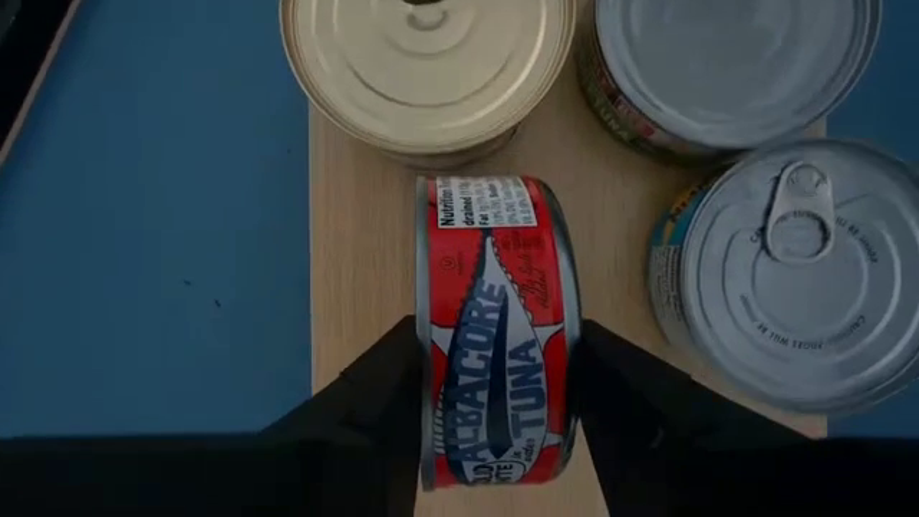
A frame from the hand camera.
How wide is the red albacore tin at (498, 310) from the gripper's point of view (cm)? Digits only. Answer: 3.3
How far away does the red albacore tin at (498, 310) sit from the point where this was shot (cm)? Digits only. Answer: 9.3
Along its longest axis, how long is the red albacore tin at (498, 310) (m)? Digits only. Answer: 0.069
